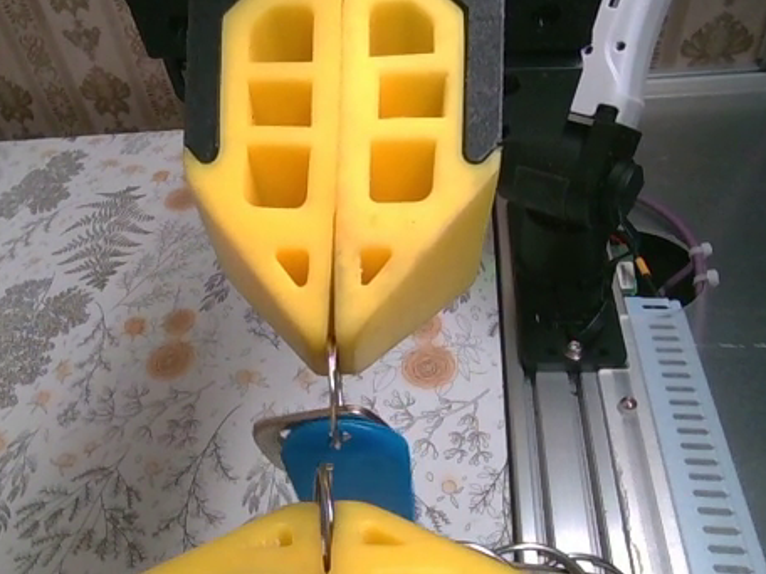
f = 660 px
**Question:** How far should the hand move laterally to line up with the blue-headed key near column 358, row 460 (inches)?
**Answer:** 0.2 inches right.

**Question:** Give me the depth of the blue-headed key near column 358, row 460. (Unit: inches)
**Answer:** 4.3 inches.

